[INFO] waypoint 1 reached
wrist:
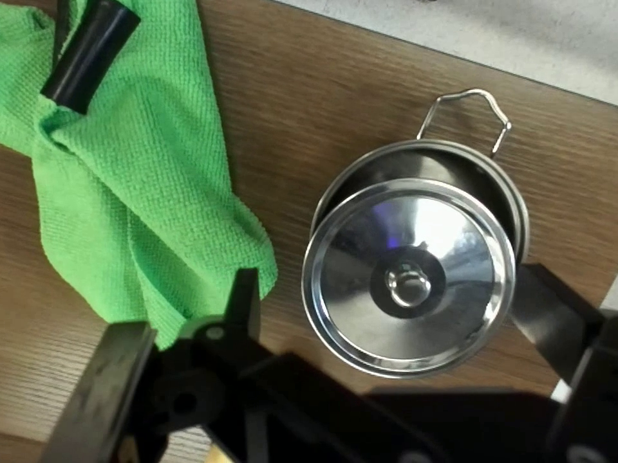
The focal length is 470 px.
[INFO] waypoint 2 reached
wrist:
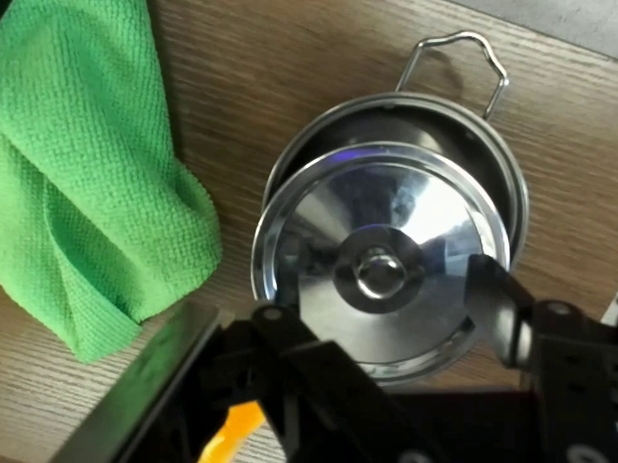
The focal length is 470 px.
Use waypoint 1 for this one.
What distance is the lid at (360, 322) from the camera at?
The lid at (360, 322) sits about 8.9 inches away.
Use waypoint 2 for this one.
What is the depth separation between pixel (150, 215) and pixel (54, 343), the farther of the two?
Just about 2.5 inches.
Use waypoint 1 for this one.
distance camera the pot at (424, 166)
Estimated at 8.5 inches.
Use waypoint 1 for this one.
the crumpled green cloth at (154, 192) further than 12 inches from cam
No.
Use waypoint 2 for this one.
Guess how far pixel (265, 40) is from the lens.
Depth: 7.6 inches.
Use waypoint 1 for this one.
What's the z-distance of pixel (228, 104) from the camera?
About 9.3 inches.
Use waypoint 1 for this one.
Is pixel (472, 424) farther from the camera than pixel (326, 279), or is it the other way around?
It's pixel (326, 279).
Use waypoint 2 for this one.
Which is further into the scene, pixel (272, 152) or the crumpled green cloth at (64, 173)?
My answer is pixel (272, 152).
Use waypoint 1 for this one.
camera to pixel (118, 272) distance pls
Its depth is about 9.2 inches.
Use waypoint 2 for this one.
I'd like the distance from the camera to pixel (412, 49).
Roughly 7.5 inches from the viewpoint.
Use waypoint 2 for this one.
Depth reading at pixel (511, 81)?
Pixel (511, 81) sits about 7.5 inches away.
